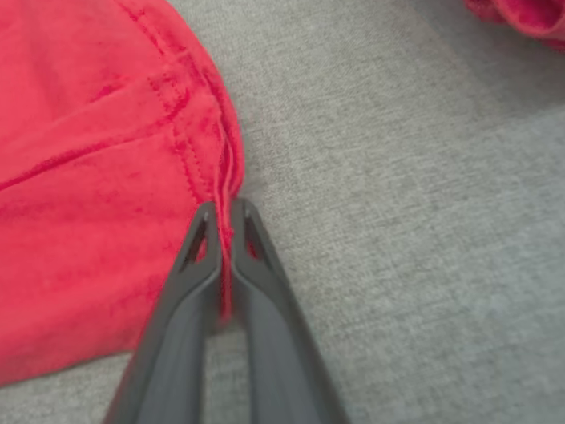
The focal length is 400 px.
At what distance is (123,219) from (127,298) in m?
0.024

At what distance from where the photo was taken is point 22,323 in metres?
0.096

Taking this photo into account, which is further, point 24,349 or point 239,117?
point 239,117

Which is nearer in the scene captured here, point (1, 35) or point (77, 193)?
point (77, 193)

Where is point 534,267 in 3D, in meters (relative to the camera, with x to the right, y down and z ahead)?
(0.057, 0.012, 0.102)

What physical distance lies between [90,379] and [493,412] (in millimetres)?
90

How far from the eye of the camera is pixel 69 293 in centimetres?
10.0

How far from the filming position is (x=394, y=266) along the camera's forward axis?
10.5 cm

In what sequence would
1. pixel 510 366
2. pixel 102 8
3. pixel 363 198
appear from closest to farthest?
pixel 510 366 < pixel 363 198 < pixel 102 8

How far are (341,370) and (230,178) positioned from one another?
0.180 feet

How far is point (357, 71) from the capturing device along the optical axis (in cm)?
14.0

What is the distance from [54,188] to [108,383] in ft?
0.186

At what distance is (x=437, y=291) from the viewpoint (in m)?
0.101

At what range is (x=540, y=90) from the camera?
0.128 m

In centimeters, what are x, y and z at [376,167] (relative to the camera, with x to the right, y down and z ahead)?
(2.6, -1.3, 11.9)

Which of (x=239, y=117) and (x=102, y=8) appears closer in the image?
(x=239, y=117)

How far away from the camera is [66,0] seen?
0.497 feet

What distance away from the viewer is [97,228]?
10.8cm

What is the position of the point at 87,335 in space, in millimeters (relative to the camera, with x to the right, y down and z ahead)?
(-49, 32, 96)

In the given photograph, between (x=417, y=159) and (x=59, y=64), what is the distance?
0.428ft

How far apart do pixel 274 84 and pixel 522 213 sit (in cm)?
8.3

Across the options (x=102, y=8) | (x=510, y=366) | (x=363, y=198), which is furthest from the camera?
(x=102, y=8)

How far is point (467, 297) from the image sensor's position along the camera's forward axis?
100mm
